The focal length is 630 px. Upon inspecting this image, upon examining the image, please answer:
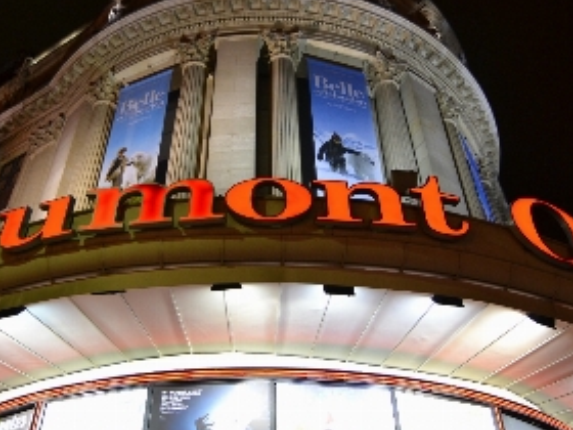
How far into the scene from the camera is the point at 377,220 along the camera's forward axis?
10489mm

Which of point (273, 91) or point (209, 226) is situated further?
point (273, 91)

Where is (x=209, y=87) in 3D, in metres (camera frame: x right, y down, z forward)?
(-2.05, -3.40, 17.10)

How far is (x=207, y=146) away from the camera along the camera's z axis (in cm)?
1513

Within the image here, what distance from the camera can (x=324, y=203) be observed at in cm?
1060

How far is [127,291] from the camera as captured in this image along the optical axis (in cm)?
1018

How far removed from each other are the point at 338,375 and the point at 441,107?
36.9ft

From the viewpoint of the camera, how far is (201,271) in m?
10.0

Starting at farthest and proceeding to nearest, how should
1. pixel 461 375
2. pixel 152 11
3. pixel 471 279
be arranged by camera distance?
pixel 152 11
pixel 461 375
pixel 471 279

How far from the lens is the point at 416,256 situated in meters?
10.2

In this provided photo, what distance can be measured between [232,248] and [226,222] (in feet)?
1.61

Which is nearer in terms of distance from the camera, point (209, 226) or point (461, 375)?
point (209, 226)

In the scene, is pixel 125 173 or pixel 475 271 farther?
pixel 125 173

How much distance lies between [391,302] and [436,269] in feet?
3.05

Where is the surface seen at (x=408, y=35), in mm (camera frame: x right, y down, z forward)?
(3627, -5316, 19238)

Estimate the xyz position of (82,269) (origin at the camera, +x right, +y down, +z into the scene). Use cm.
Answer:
(-332, 89, 1026)

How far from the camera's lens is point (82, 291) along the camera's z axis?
10160 millimetres

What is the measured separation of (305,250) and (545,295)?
4096 mm

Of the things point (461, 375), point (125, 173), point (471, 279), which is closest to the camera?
point (471, 279)

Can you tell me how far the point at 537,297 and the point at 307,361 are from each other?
13.6ft

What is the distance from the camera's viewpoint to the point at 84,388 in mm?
10868

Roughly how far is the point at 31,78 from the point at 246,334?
18903mm

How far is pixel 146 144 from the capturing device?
53.2 feet
